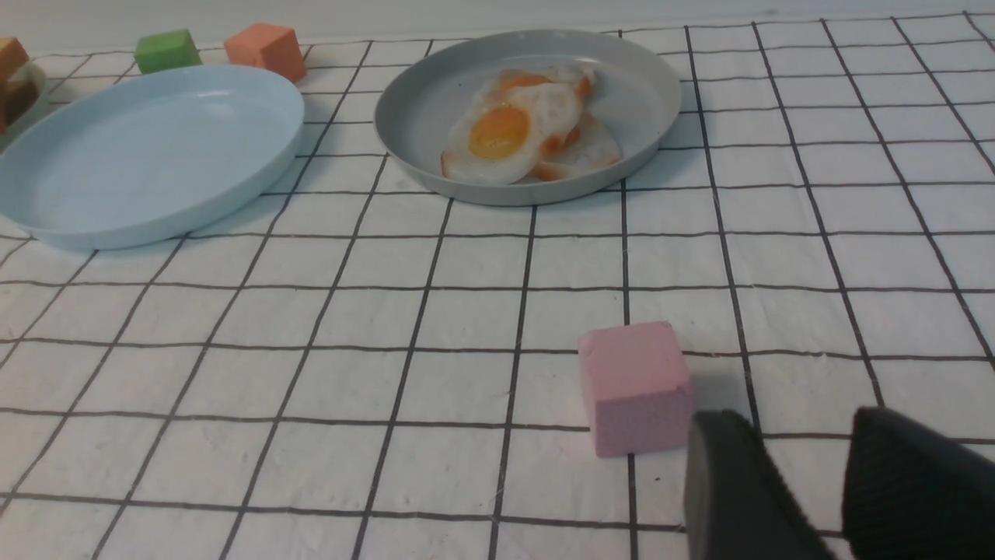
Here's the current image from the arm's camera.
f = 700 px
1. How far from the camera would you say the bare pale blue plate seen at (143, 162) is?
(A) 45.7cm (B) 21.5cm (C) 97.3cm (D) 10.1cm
(A)
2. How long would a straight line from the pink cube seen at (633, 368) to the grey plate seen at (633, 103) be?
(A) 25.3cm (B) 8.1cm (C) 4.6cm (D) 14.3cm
(A)
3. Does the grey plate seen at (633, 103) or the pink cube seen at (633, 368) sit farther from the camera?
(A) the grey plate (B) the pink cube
(A)
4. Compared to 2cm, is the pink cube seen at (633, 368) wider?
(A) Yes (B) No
(A)
